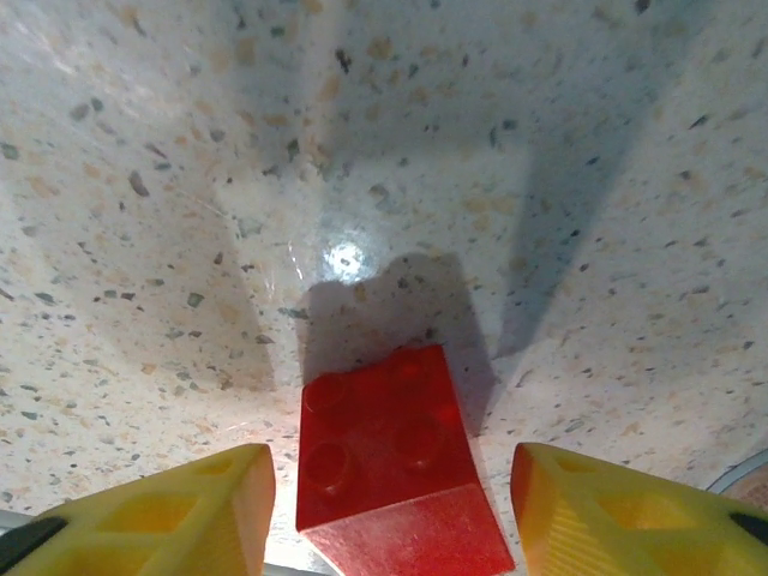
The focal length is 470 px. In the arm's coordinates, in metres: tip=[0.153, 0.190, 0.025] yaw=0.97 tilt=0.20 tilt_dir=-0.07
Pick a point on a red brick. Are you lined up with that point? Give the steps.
Red brick: at (390, 462)
Spot straight below the gripper: (392, 467)
Error right in the image ≈ -0.001 m
Error up in the image ≈ 0.012 m
Image right, in the arm's axes = (cos(yaw), sin(yaw)) = (cos(0.97), sin(0.97)) = (0.565, 0.825)
Image up, in the arm's axes = (-sin(yaw), cos(yaw)) = (-0.825, 0.565)
Move = error right × image right + error up × image up = -0.001 × (0.565, 0.825) + 0.012 × (-0.825, 0.565) = (-0.010, 0.006) m
New position = tip + move = (0.153, 0.190) + (-0.010, 0.006) = (0.143, 0.196) m
Length of the move = √((-0.010)² + 0.006²) = 0.012 m
Lined up (within 0.02 m)? 0.012 < 0.02, so yes
